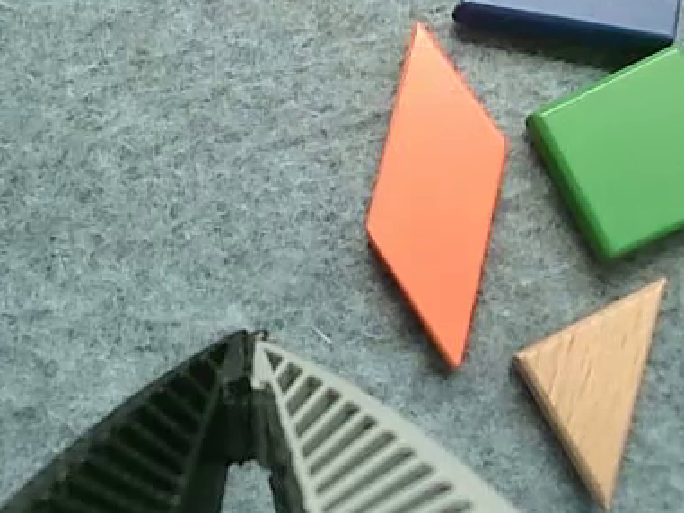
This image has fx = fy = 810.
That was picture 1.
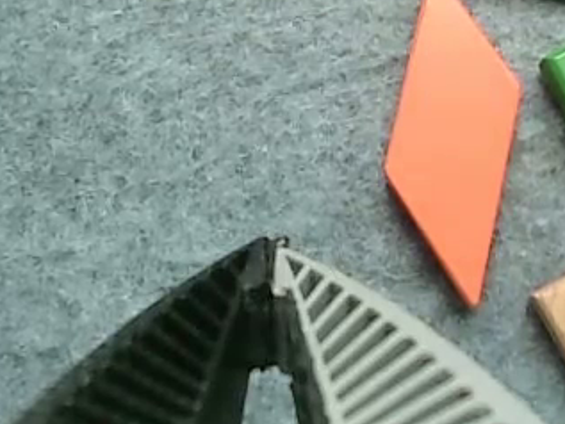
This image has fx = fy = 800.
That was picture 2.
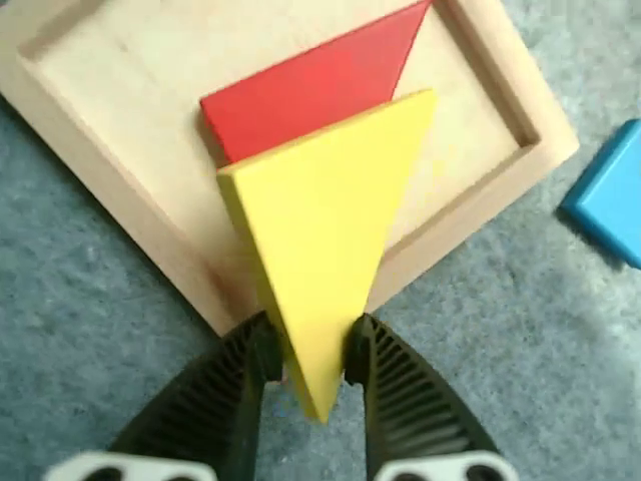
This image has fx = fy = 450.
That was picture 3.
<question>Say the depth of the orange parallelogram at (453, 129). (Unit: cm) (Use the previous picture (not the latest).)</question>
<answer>17.1 cm</answer>
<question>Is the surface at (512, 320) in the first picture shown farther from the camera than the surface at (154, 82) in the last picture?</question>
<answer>yes</answer>
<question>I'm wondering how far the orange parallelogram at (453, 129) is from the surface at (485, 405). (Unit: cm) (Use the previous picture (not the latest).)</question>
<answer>9.0 cm</answer>
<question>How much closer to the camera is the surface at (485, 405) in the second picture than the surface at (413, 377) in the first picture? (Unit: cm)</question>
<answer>8.6 cm</answer>
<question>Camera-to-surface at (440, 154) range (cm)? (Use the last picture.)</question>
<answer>13.9 cm</answer>
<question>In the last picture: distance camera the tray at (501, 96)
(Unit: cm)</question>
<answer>13.8 cm</answer>
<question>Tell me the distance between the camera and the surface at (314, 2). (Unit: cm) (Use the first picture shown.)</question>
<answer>18.8 cm</answer>
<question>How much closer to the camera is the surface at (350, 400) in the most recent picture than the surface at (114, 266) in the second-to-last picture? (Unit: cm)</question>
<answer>3.6 cm</answer>
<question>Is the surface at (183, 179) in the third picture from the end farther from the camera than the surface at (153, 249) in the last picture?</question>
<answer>yes</answer>
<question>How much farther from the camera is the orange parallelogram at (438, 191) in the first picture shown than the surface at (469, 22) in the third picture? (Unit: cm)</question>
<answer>4.3 cm</answer>
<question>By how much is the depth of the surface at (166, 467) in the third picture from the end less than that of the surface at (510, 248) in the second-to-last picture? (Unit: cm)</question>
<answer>7.7 cm</answer>
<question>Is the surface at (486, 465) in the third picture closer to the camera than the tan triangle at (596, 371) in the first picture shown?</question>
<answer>yes</answer>
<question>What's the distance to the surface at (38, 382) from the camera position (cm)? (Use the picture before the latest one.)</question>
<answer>18.6 cm</answer>
